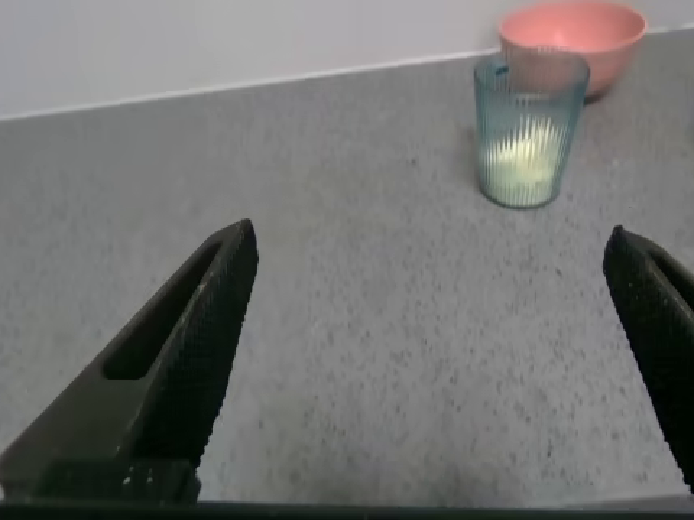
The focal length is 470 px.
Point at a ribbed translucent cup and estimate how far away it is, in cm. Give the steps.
Pixel: (531, 81)
Opposite edges: (532, 51), (532, 207)
Span in the image = 207 - 51 = 156 px
Real span ~ 12.8 cm
Distance from the camera = focal length * real span / span in the image = 470 * 12.8 / 156 = 38.6 cm
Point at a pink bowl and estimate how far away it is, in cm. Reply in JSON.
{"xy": [592, 28], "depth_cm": 52.3}
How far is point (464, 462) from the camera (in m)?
0.258
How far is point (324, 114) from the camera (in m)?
0.559
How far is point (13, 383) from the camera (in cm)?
33.1
